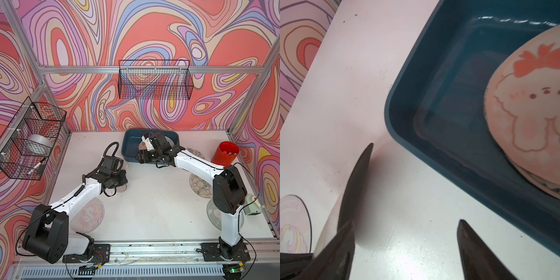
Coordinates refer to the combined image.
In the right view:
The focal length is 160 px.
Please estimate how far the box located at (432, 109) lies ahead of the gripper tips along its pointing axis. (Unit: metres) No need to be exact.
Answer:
0.19 m
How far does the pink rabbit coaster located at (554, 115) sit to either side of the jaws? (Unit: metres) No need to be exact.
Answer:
Right 0.15 m
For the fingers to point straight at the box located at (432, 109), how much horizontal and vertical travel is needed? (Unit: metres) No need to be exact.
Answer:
Right 0.04 m / up 0.01 m
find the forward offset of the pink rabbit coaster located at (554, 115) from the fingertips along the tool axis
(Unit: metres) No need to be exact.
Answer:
0.10 m
